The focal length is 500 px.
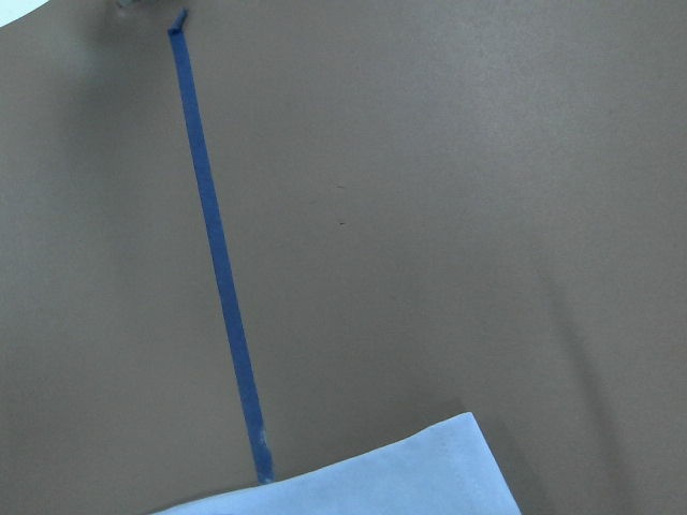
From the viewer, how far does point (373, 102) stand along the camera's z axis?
285 mm

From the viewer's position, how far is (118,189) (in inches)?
12.14

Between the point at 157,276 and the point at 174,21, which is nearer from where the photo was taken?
the point at 157,276

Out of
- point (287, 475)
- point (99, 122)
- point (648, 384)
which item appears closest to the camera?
point (648, 384)

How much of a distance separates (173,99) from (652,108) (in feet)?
0.893

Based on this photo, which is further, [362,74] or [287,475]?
[362,74]

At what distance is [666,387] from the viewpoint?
0.228 metres

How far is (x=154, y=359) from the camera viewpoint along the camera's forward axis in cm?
28.4

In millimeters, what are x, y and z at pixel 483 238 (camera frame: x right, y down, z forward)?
(72, -9, 259)

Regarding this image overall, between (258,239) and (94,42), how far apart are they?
0.603ft

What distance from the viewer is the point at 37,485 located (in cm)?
28.4

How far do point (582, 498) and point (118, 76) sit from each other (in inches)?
14.00

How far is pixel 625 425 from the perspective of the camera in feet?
0.751

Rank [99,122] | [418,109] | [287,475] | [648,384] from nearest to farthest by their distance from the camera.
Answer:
[648,384] → [287,475] → [418,109] → [99,122]

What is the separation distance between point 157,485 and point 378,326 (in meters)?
0.148

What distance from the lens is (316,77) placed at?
0.966 feet

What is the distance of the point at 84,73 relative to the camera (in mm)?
329

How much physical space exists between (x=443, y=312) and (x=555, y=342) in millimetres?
55

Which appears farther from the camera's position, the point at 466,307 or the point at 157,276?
the point at 157,276

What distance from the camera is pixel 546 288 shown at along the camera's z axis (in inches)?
9.77

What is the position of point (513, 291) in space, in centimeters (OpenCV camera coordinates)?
(8.5, 1.8, 25.1)

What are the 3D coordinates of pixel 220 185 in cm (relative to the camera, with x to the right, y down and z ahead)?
(-7.4, -4.2, 29.5)
